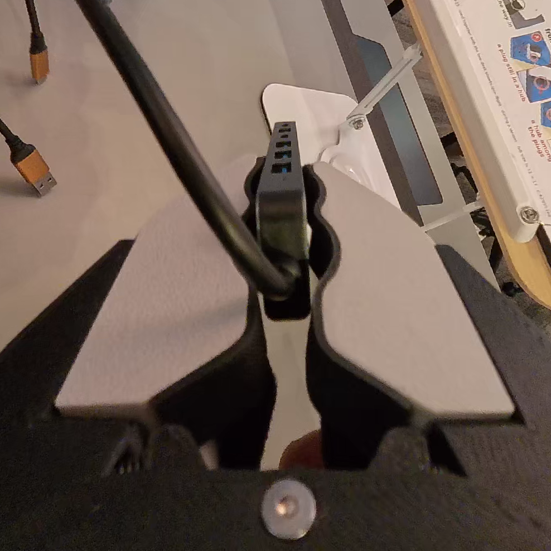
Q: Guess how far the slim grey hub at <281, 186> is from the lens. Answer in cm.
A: 9.4 cm
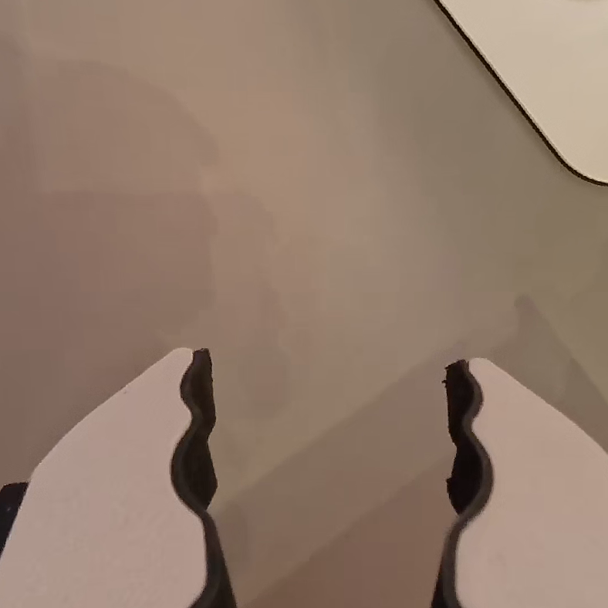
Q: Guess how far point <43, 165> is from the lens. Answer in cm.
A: 25.1 cm
